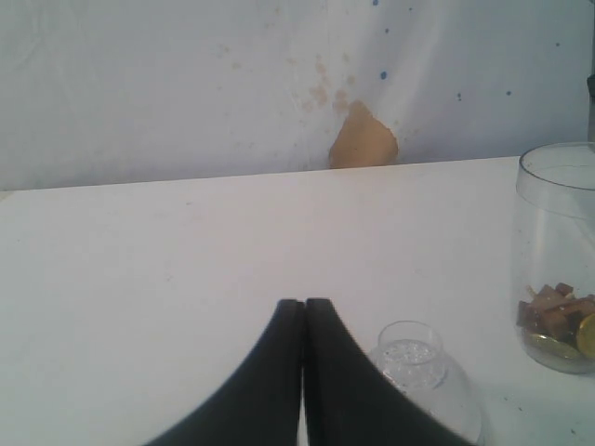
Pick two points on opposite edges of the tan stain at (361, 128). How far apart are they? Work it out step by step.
Physical size ≈ 10.4 cm
Edges: (360, 101), (364, 166)
Size in pixels = sqrt((364 - 360)^2 + (166 - 101)^2) = 65 px
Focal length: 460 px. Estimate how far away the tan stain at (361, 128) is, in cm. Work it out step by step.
Depth = focal length * physical size / size in pixels = 460 * 10.4 / 65 = 73.6 cm
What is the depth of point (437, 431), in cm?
6.4
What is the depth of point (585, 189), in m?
0.271
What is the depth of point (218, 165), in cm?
73.1
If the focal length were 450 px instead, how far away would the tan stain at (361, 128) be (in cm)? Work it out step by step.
Depth = focal length * physical size / size in pixels = 450 * 10.4 / 65 = 72.0 cm
